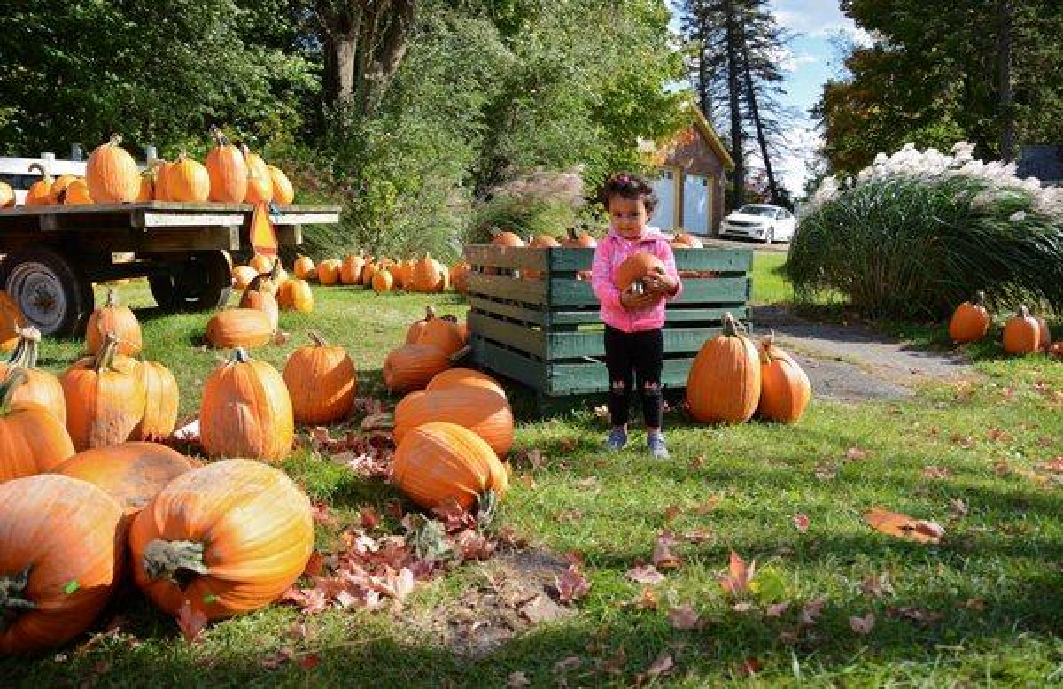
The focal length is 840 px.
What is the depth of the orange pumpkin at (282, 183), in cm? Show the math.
Endpoints: (273, 165), (280, 206)
Physical size ≈ 40.7 cm
Size in the image = √((280 − 273)² + (206 − 165)²) = 42 px
Depth = focal length × physical size / size in the image = 840 × 40.7 / 42 = 814.0 cm
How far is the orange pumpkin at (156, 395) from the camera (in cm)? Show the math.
Endpoints: (155, 361), (159, 440)
Physical size ≈ 37.3 cm
Size in the image = √((159 − 155)² + (440 − 361)²) = 79 px
Depth = focal length × physical size / size in the image = 840 × 37.3 / 79 = 396.6 cm
